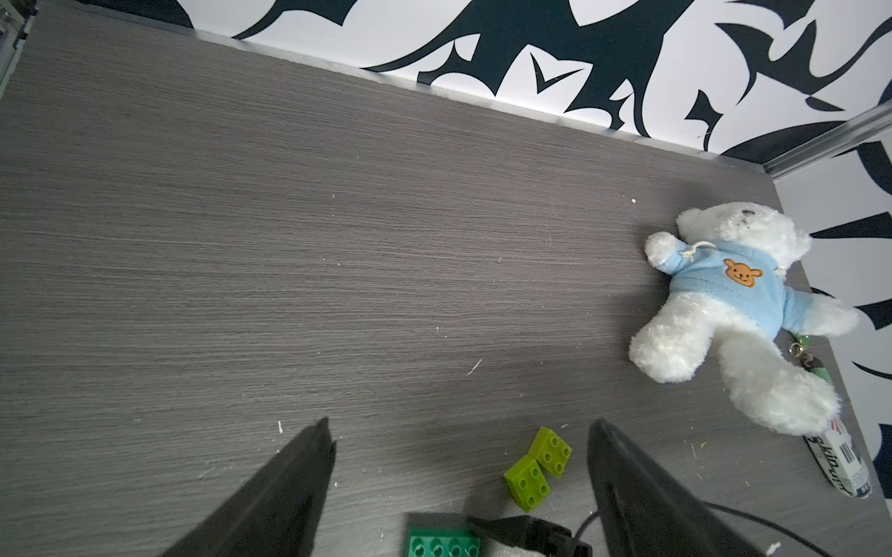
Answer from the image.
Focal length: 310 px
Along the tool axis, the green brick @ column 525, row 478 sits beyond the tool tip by 119 mm.
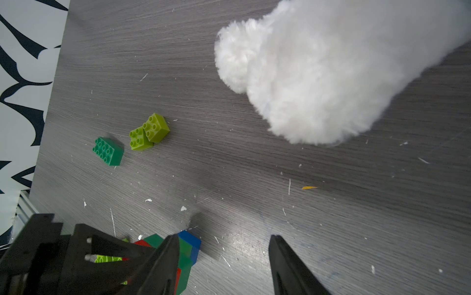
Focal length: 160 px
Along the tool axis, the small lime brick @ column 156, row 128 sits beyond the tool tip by 180 mm.
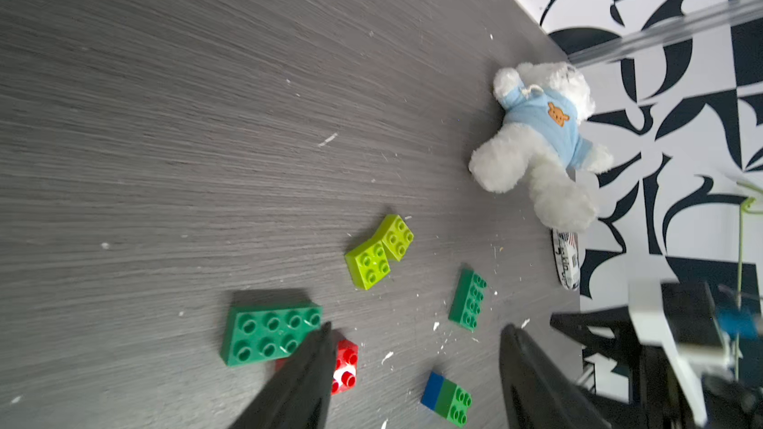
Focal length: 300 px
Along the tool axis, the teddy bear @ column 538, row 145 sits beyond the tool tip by 354 mm.
